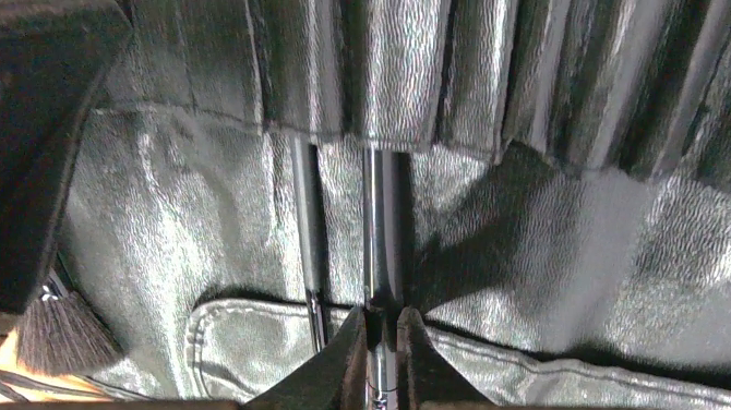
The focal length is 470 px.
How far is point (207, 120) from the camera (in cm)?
12.9
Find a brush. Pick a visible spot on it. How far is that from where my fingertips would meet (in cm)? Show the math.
Where the fingertips would meet: at (388, 318), depth ~ 14.9 cm
Brush: at (66, 344), depth ~ 18.8 cm
Ahead = object depth - fingertip depth = 18.8 - 14.9 = 3.9 cm
Right of the fingertips ~ -13.2 cm
Down from the fingertips ~ 1.6 cm
Distance = sqrt(ahead**2 + right**2 + down**2) = sqrt(3.9**2 + (-13.2)**2 + 1.6**2) = 13.9 cm
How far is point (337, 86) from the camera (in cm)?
10.8
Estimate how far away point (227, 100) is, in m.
0.12
